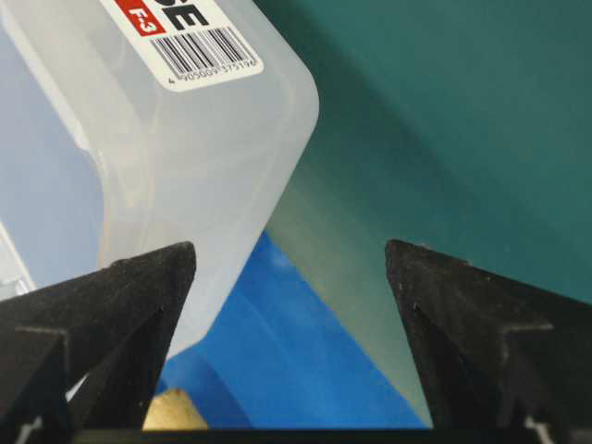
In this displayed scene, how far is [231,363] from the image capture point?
35.2cm

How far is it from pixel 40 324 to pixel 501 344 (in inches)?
2.71

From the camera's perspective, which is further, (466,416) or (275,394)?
(275,394)

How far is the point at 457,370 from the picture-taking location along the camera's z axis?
12.3 centimetres

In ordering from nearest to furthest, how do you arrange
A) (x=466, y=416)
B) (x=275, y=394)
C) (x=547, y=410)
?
(x=547, y=410), (x=466, y=416), (x=275, y=394)

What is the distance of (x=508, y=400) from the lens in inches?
3.38

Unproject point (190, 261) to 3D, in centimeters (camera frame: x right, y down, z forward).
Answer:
(-2.7, 0.8, 15.9)

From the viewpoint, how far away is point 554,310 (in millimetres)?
95

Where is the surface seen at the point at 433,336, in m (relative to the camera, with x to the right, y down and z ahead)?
(0.030, 0.023, 0.128)

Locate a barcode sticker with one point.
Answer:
(199, 42)

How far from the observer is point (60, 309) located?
98 mm

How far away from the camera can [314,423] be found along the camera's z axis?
0.338m

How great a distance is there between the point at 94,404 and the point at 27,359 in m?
0.039

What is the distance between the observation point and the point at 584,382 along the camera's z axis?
7.8cm

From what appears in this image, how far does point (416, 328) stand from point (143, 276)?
60mm

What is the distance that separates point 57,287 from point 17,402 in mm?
36

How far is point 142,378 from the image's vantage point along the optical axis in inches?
4.94

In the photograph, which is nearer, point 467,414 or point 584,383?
point 584,383
